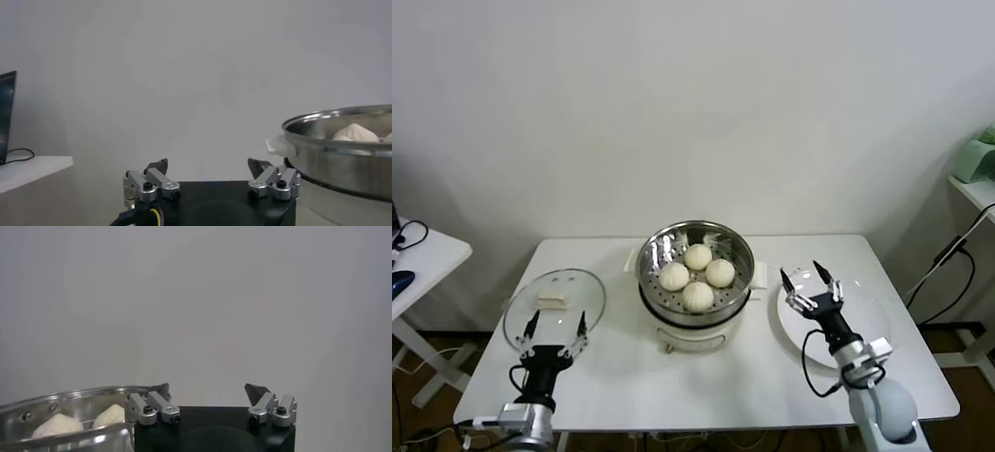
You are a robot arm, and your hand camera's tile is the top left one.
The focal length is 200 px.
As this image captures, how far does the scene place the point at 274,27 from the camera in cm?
60.4

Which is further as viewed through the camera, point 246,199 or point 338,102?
point 338,102

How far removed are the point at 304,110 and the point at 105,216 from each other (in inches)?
30.99

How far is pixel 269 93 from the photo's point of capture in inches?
24.91

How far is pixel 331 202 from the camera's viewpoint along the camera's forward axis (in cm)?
28.6

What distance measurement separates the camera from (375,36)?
0.59 meters

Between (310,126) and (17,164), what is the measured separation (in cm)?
68.7

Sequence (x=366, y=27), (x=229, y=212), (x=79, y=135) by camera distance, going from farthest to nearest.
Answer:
(x=79, y=135) > (x=366, y=27) > (x=229, y=212)

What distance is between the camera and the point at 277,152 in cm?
35.2

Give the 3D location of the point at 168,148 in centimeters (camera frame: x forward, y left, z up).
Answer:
(68.4, 9.4, -10.7)

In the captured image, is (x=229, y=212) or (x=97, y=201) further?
(x=97, y=201)

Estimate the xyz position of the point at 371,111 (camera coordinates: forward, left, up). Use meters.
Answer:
(0.442, -0.386, 0.011)

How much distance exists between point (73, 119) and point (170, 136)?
343 millimetres

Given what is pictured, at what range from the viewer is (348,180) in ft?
0.85

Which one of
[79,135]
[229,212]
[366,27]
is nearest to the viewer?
[229,212]

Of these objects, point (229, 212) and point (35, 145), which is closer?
point (229, 212)

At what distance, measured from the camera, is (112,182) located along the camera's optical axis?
71.7cm

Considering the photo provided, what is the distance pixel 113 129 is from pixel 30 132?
31.1 centimetres

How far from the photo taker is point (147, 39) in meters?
0.64

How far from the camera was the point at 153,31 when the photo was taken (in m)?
0.63

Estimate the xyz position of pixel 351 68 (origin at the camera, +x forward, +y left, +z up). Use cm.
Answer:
(60.3, -47.0, 14.4)

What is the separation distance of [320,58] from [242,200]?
618 millimetres

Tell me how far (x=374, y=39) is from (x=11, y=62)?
115.6 centimetres
